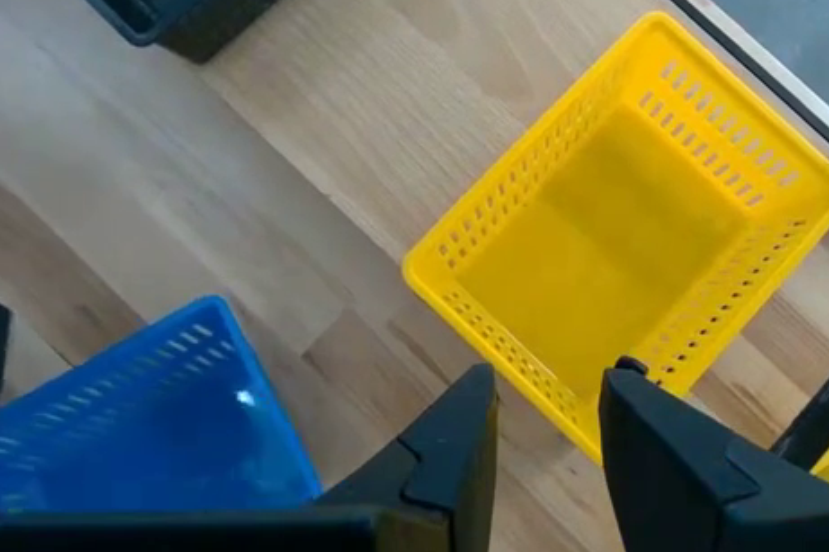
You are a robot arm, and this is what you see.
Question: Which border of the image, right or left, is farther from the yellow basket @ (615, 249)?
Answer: left

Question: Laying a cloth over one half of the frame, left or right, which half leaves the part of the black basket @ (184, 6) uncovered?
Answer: right

